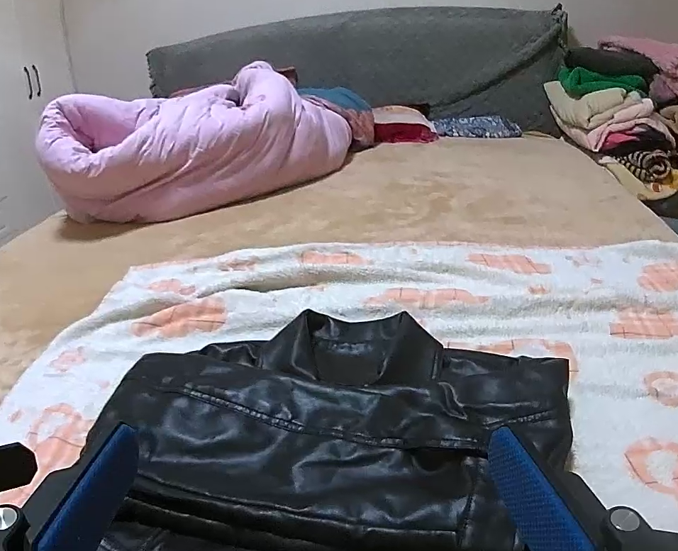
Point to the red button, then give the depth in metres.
I can't spot any red button.

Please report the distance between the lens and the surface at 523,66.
1.72 m

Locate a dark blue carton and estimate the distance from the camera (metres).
This image doesn't seem to have a dark blue carton in it.

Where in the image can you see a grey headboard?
353,54

